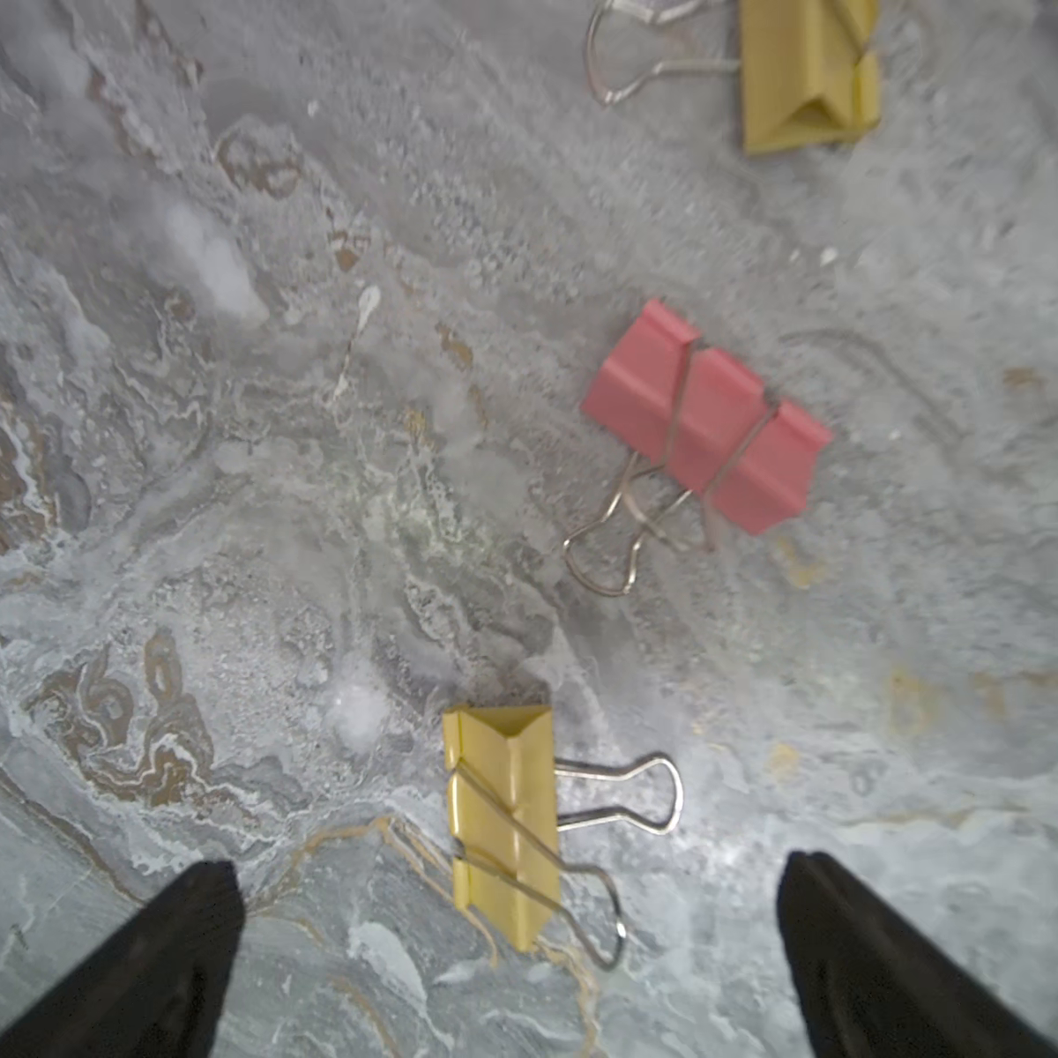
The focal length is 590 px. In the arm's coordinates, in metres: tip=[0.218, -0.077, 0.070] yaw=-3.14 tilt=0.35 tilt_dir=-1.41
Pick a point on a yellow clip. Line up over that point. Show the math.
Yellow clip: pixel (502, 824)
Where the gripper would land: (519, 755)
Gap right in the image ≈ -0.004 m
Gap up in the image ≈ -0.017 m
Image right, in the arm's axes = (cos(yaw), sin(yaw)) = (cos(-3.14), sin(-3.14)) = (-1.000, -0.002)
Image up, in the arm's axes = (-sin(yaw), cos(yaw)) = (0.002, -1.000)
Move = gap right × image right + gap up × image up = -0.004 × (-1.000, -0.002) + (-0.017) × (0.002, -1.000) = (0.004, 0.017) m
New position = tip + move = (0.218, -0.077) + (0.004, 0.017) = (0.222, -0.060) m
Length of the move = √(0.004² + 0.017²) = 0.017 m
Lined up before moving (within 0.02 m)? 0.017 < 0.02, so yes
